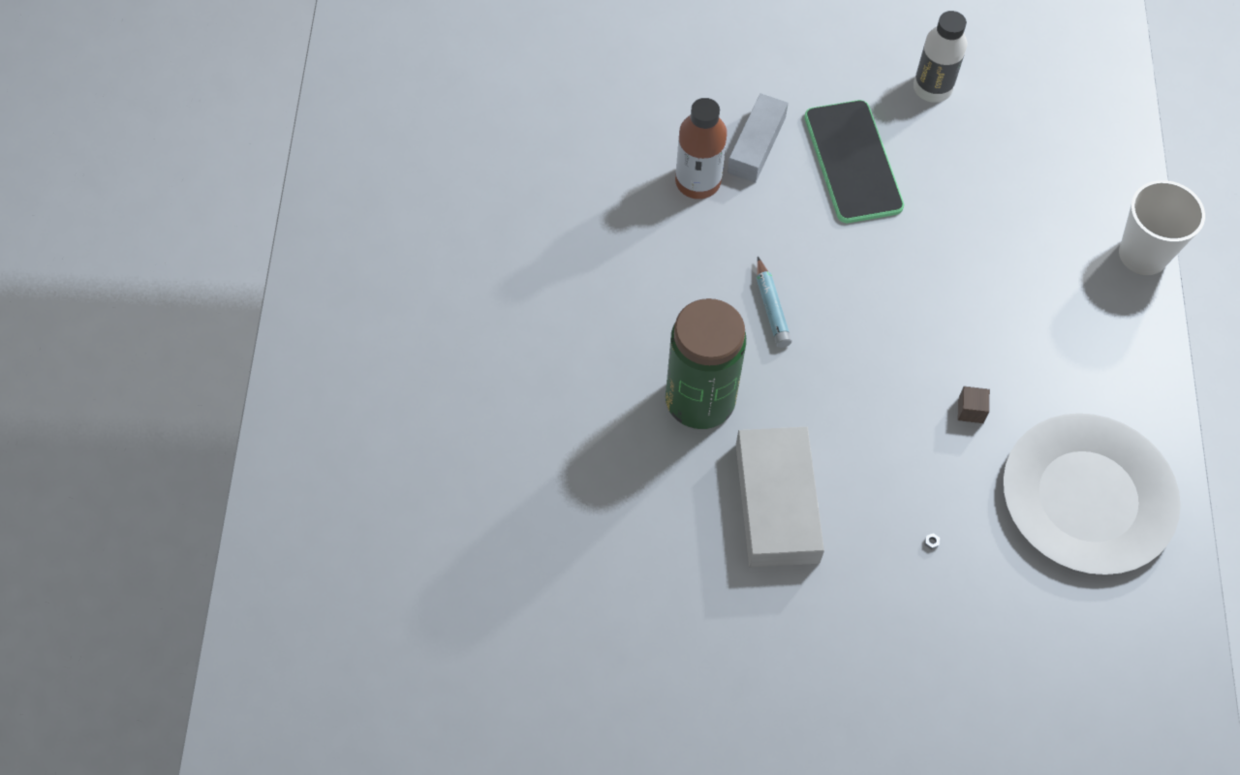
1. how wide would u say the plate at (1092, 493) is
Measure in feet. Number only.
0.6
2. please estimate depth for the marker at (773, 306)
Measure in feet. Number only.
5.5
